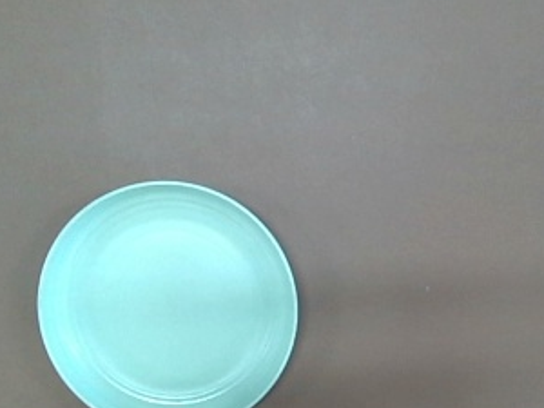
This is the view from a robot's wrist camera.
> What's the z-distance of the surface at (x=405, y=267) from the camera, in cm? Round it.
55 centimeters.
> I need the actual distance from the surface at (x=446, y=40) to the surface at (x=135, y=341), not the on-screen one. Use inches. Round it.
13 inches.
